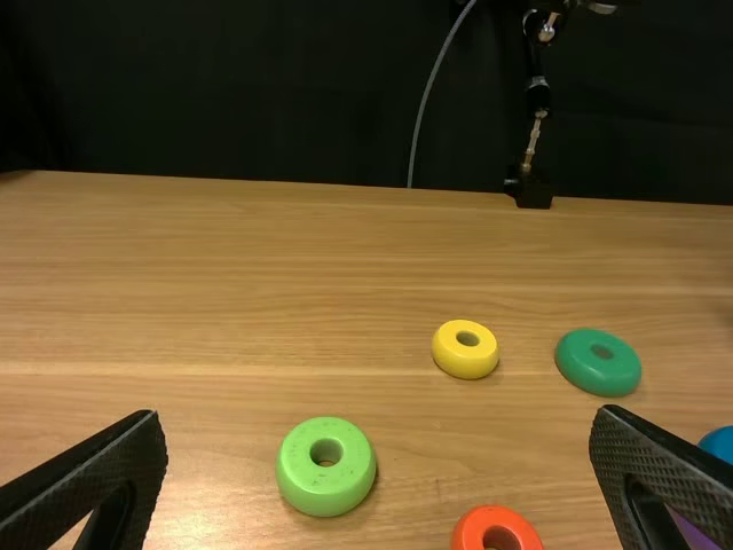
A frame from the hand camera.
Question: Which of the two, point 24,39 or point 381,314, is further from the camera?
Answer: point 24,39

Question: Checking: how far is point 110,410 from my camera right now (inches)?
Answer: 10.6

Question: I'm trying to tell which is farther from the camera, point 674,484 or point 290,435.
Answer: point 290,435

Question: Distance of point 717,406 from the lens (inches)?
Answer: 12.3

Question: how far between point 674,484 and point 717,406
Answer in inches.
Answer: 13.0

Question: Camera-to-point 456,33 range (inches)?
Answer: 23.6

